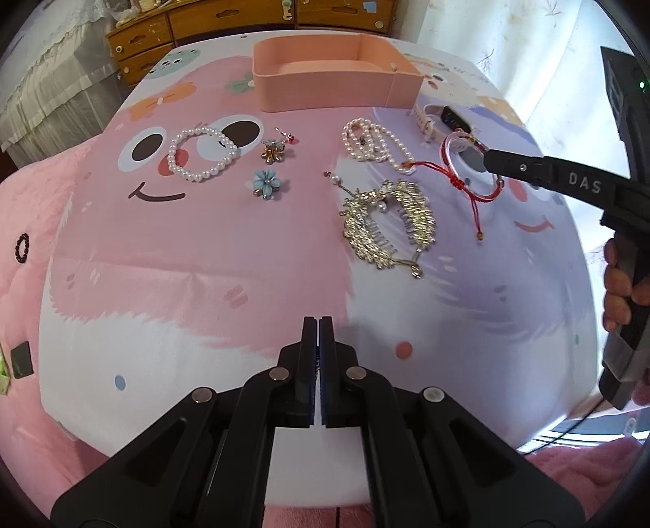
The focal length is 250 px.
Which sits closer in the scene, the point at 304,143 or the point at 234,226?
the point at 234,226

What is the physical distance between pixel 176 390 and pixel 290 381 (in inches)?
4.69

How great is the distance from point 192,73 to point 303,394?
42.4 centimetres

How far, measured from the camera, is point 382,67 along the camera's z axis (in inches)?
10.48

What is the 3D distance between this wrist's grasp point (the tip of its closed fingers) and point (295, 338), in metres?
0.032

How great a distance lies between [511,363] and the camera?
0.482ft

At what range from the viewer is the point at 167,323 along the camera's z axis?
0.491 ft

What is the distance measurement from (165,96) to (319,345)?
36.7cm

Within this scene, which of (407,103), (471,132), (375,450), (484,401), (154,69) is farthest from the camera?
(154,69)

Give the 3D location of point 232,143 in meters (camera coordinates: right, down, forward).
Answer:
(-0.080, -0.103, 0.204)

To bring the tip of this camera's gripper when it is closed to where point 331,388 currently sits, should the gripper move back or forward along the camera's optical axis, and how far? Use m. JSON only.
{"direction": "back", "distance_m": 0.058}

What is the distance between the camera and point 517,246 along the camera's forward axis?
7.29 inches

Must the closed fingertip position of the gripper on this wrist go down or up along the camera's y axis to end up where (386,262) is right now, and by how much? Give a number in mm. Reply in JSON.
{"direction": "up", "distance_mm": 29}

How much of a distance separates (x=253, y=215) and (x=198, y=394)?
14.1cm

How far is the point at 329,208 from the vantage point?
0.612 feet

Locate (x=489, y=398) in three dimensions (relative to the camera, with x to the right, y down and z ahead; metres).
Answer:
(0.133, 0.113, 0.137)

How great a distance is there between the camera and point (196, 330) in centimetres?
15.0

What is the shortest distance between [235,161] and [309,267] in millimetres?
117

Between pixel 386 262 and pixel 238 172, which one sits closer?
pixel 386 262

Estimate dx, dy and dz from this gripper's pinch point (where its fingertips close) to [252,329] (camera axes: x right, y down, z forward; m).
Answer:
(-0.043, 0.013, 0.022)

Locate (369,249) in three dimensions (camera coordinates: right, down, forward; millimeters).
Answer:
(36, -4, 173)

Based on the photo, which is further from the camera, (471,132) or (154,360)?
(471,132)

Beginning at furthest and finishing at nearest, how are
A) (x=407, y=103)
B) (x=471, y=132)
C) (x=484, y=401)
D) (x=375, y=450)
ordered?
(x=407, y=103)
(x=471, y=132)
(x=484, y=401)
(x=375, y=450)

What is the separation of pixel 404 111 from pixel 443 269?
0.187m

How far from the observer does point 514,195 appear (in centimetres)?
20.9

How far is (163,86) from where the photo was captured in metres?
0.261

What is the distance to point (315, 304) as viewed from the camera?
0.161m
